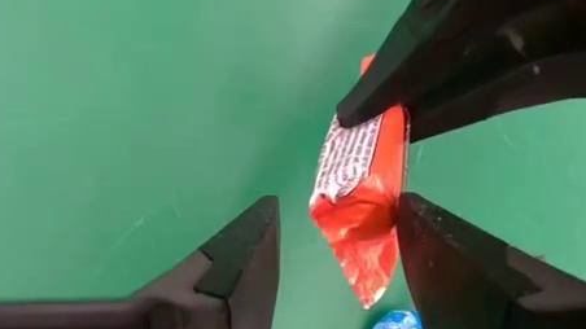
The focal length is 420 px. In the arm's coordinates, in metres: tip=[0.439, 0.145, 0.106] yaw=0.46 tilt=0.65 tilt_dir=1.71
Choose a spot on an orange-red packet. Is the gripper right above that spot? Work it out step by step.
Orange-red packet: pixel (358, 184)
Going straight down, the gripper lands at: (335, 222)
Gap right in the image ~ 0.002 m
Gap up in the image ~ 0.009 m
Image right, in the arm's axes = (cos(yaw), sin(yaw)) = (cos(0.46), sin(0.46)) = (0.896, 0.444)
Image up, in the arm's axes = (-sin(yaw), cos(yaw)) = (-0.444, 0.896)
Move = gap right * image right + gap up * image up = 0.002 * (0.896, 0.444) + 0.009 * (-0.444, 0.896) = (-0.002, 0.009) m
Target = tip + move = (0.439, 0.145) + (-0.002, 0.009) = (0.437, 0.154) m
Length of the move = sqrt((-0.002)**2 + 0.009**2) = 0.009 m
Lined up (within 0.02 m)? 0.009 < 0.02, so yes
